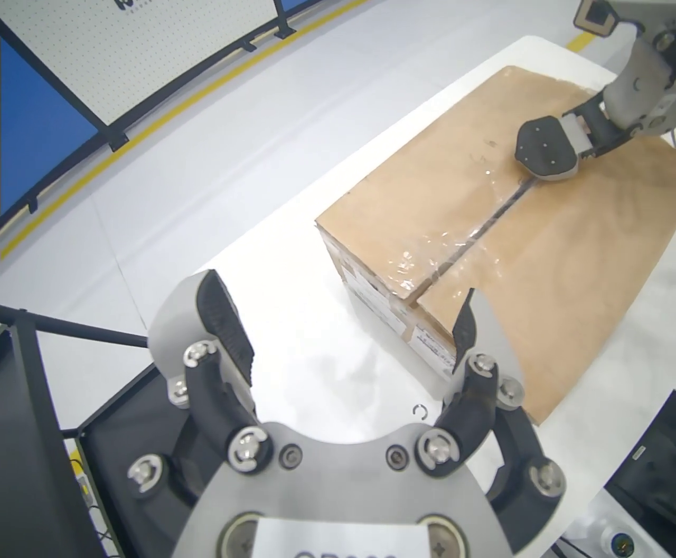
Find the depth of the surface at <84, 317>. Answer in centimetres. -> 122.7 cm
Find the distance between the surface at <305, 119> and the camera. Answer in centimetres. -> 147.2 cm
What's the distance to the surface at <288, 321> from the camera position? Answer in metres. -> 0.381 m
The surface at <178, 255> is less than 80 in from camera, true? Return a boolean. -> true
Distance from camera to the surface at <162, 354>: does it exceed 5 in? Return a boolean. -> false
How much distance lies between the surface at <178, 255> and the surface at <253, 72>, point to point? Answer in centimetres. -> 143.4 cm
